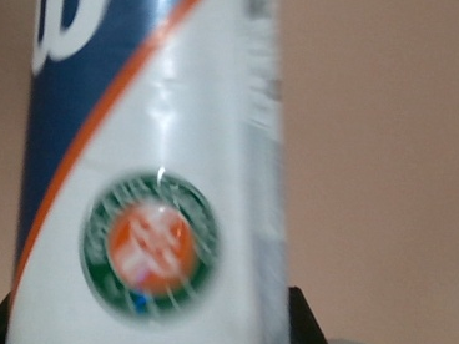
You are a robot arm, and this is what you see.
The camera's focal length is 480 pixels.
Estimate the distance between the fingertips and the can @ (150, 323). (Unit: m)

0.069 m

